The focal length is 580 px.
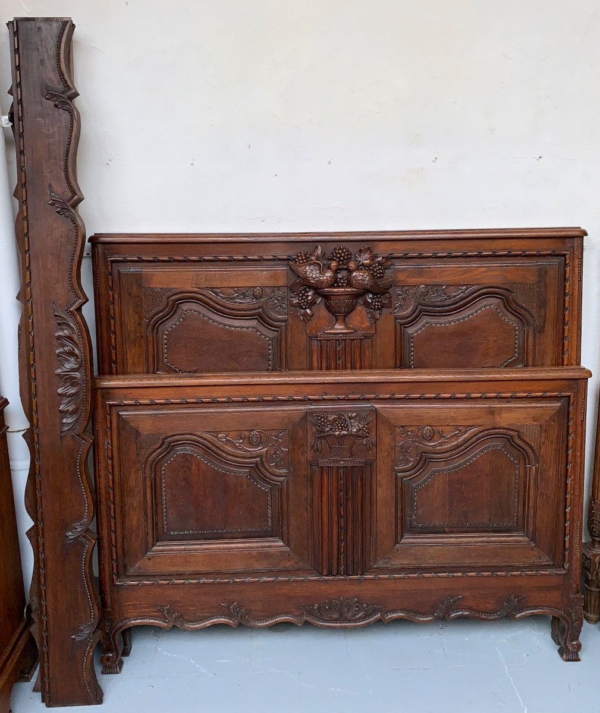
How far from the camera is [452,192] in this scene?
6.74ft

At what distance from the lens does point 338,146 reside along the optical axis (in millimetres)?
2018

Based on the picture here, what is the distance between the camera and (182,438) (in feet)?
6.31

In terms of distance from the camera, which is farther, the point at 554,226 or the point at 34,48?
the point at 554,226

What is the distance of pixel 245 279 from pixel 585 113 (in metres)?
1.31

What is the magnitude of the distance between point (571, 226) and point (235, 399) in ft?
4.37

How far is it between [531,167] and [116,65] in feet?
4.79

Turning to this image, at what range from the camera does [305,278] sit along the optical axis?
6.46 feet

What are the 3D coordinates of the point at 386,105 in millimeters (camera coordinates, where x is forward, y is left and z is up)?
(2000, -297, 859)

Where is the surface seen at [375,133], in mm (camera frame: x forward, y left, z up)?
(2016, -260, 768)

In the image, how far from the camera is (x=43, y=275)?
174 centimetres

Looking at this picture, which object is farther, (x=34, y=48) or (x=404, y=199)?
(x=404, y=199)

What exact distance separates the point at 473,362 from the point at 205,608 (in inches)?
49.2

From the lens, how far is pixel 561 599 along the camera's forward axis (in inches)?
78.5

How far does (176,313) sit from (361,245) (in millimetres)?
676

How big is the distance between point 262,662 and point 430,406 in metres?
1.03

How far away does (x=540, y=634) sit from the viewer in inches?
82.4

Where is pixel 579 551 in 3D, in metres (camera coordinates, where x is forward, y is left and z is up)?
(1.97, -0.94, -0.66)

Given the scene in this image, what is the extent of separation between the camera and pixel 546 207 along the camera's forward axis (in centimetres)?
208

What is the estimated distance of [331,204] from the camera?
2.05 metres

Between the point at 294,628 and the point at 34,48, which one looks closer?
the point at 34,48
